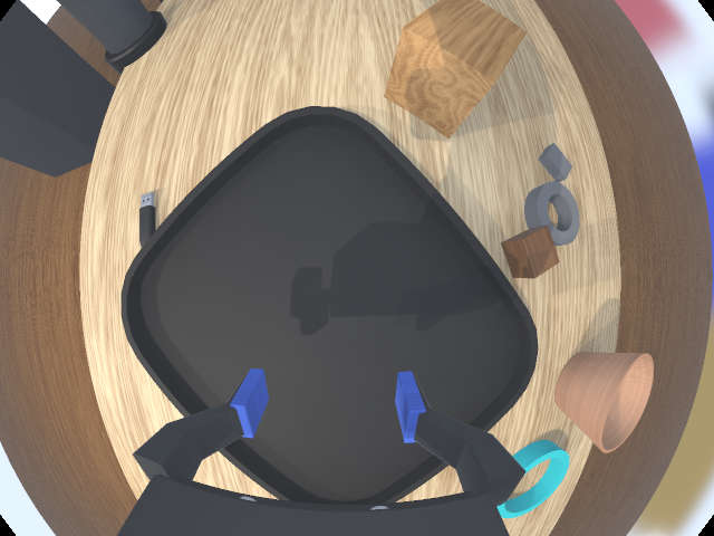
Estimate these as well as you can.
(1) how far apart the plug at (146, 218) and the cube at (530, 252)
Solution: 28.4 cm
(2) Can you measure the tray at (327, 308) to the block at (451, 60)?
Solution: 17.5 cm
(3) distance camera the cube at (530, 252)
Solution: 16.0 cm
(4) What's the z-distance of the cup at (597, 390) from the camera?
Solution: 13.5 cm
